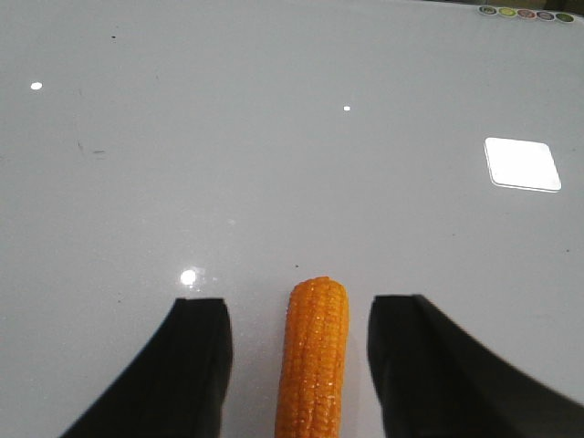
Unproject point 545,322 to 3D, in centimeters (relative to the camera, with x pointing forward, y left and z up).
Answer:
(35.3, -19.9, -8.9)

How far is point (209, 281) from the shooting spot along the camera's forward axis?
362 mm

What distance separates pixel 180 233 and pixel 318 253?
12.1 cm

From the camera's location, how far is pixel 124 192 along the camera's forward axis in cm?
42.0

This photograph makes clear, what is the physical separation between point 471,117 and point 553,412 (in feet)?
1.631

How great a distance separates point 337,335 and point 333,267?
0.285 feet

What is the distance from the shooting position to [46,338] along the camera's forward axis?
12.85 inches

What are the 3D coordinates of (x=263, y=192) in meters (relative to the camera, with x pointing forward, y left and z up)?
(0.428, 0.025, 0.016)

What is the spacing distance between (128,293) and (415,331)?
300 mm

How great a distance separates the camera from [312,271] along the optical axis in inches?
14.70

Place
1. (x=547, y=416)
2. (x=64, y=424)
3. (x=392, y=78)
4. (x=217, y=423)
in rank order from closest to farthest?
(x=547, y=416) < (x=217, y=423) < (x=64, y=424) < (x=392, y=78)

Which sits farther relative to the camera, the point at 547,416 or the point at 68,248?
the point at 68,248

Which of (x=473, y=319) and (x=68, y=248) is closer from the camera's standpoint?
(x=473, y=319)

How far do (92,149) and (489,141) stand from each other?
41.6 centimetres

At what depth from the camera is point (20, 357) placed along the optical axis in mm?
317

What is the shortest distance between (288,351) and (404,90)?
372 millimetres

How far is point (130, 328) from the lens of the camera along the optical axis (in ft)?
1.096

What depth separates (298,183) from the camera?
437 mm

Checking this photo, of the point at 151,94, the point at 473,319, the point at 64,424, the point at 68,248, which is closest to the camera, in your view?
the point at 64,424

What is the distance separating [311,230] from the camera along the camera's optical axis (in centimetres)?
40.0

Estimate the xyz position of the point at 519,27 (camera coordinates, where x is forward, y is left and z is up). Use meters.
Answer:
(0.659, -0.335, 0.262)

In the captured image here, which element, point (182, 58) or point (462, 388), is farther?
point (182, 58)

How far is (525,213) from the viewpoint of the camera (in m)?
0.424
